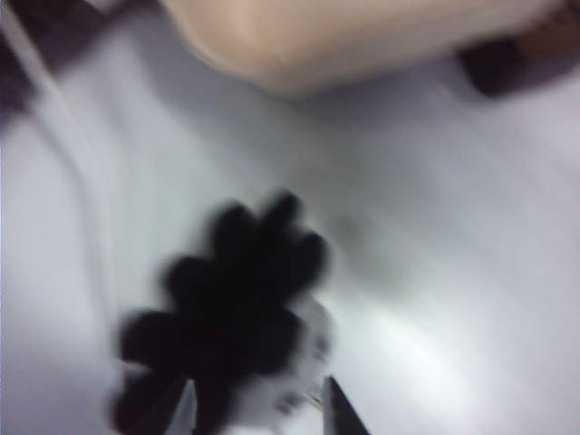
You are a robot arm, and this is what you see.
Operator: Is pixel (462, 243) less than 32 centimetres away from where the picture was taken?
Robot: Yes.
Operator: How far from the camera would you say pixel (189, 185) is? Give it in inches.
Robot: 7.6
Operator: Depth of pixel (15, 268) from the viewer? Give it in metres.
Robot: 0.171
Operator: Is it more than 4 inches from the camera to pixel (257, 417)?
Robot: Yes.
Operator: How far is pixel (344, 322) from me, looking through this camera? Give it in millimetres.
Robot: 191
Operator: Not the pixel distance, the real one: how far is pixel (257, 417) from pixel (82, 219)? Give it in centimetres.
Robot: 11.3
